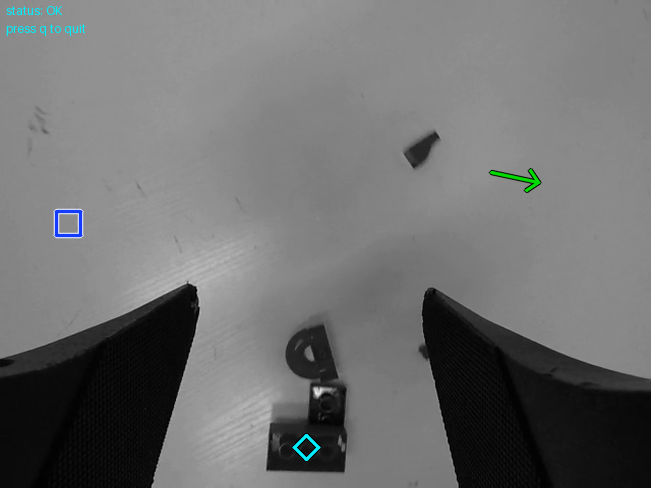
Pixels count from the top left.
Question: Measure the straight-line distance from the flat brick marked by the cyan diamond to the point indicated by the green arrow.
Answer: ~12.7 in

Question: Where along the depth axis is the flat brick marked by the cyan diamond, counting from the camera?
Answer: ~12.7 in

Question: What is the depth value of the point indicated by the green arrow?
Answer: ~15.1 in

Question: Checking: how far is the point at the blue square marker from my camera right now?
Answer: ~13.6 in

